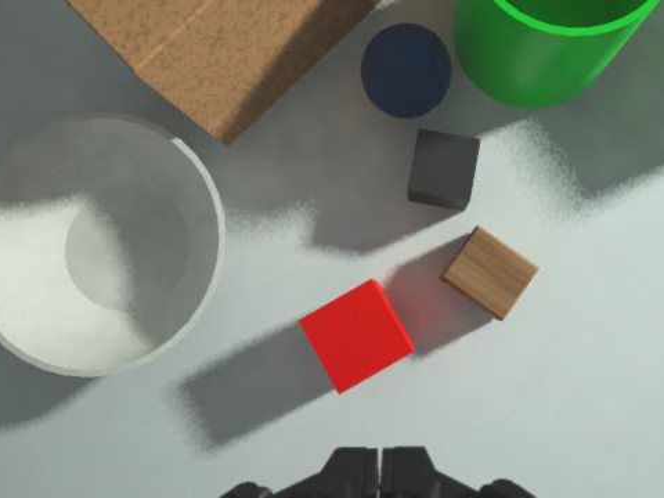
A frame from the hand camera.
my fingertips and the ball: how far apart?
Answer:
It's 17.1 centimetres.
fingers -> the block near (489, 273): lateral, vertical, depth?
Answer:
About 4.2 centimetres right, 1.2 centimetres up and 13.3 centimetres forward.
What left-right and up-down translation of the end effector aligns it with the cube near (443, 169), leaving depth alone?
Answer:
Correction is 2.2 centimetres right and 5.8 centimetres up.
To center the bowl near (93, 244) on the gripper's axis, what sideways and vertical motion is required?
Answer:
About 14.9 centimetres left and 2.1 centimetres up.
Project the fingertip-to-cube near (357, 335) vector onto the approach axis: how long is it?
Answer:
About 11.4 centimetres along the axis.
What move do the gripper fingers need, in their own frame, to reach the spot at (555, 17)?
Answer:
That's 8.0 centimetres right, 13.3 centimetres up and 18.5 centimetres forward.
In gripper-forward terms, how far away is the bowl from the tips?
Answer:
15.9 centimetres more.
